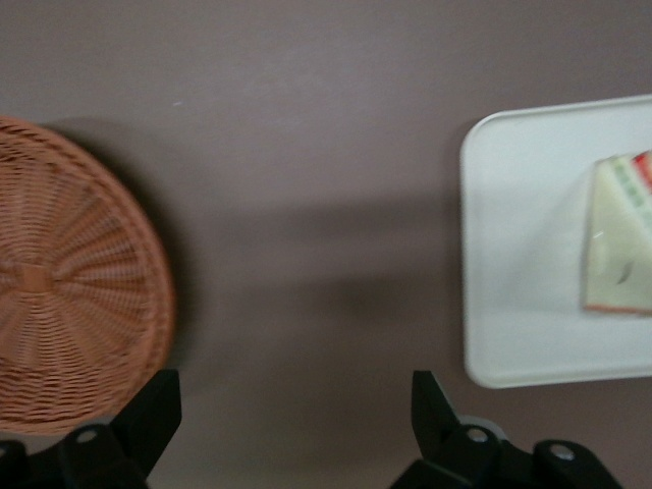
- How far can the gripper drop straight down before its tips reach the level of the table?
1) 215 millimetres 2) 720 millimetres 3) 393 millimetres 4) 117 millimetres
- 1)
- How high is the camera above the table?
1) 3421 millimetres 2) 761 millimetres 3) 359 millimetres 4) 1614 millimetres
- 3)
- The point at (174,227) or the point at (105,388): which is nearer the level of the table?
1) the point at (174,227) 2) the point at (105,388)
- 1)
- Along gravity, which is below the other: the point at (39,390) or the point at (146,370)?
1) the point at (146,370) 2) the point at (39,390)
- 2)
